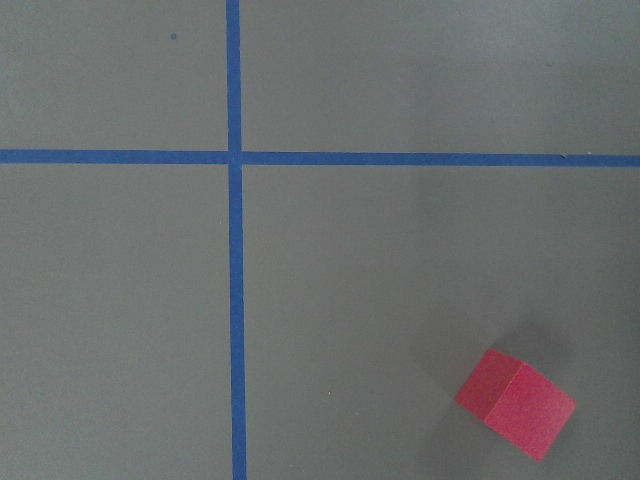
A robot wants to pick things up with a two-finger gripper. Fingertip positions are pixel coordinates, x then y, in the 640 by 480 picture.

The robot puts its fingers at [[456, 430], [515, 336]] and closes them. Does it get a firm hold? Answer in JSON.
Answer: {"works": true}

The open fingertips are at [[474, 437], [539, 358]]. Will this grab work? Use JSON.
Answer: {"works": true}

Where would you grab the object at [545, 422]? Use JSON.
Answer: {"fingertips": [[482, 442], [534, 357]]}

